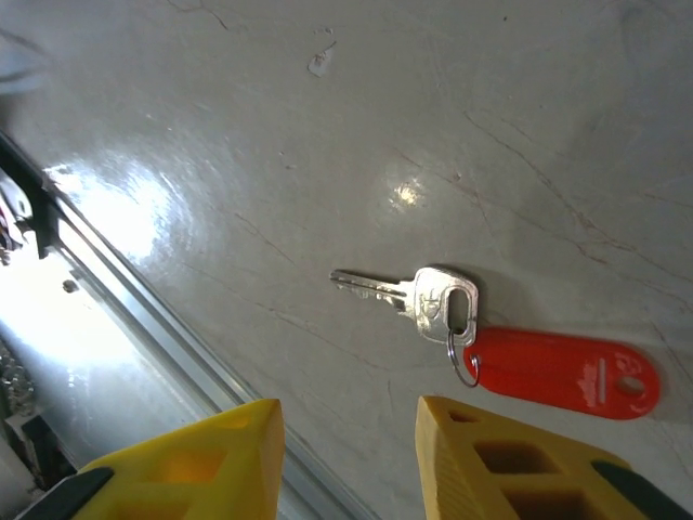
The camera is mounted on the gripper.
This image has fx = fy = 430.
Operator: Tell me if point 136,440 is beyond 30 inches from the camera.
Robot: No.
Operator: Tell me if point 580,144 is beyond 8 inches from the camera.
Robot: No.
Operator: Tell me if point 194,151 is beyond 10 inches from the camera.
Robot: No.
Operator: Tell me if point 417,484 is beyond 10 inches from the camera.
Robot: No.
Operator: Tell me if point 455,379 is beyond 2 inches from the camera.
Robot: Yes.
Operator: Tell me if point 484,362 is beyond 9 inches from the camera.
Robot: No.
